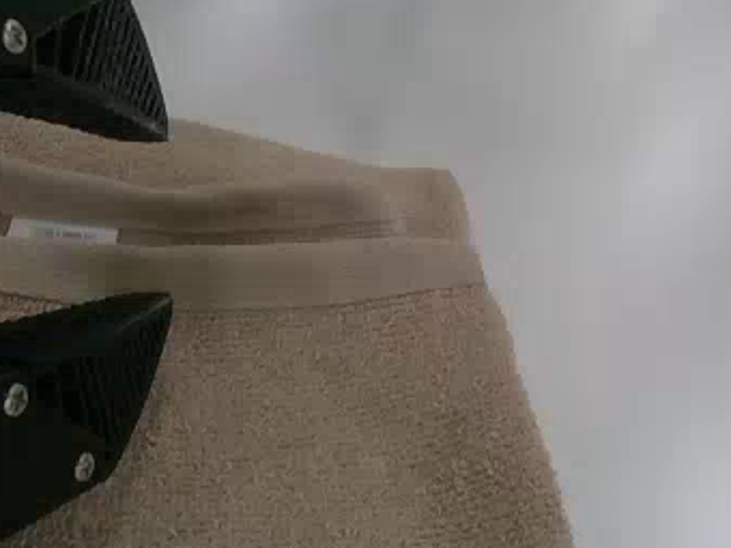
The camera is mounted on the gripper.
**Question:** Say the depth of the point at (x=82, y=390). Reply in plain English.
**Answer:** Around 6 inches.

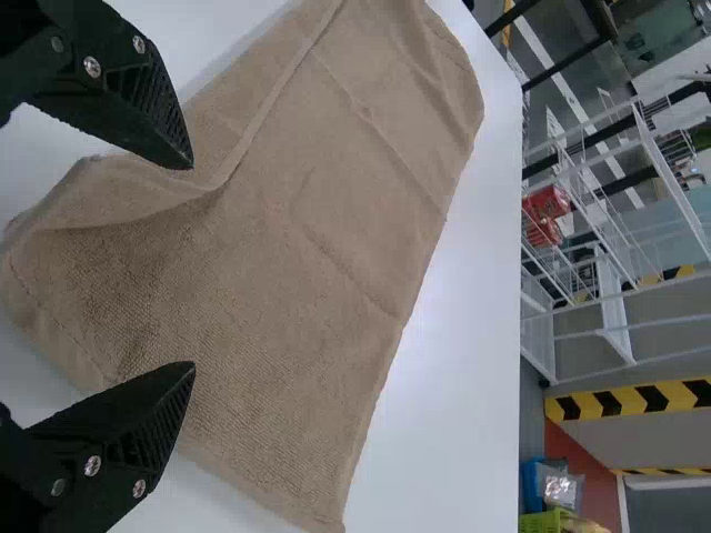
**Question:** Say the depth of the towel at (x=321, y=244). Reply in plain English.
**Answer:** Around 15 inches.

